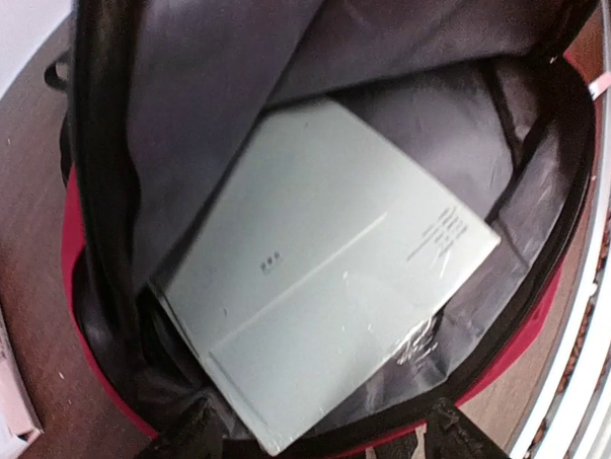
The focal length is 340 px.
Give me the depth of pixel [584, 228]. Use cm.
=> 17.5
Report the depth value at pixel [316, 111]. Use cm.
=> 18.8
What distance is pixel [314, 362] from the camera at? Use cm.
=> 14.2
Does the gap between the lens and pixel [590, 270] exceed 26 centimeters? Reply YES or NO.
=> NO.
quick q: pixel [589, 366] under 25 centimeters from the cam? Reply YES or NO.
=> YES.
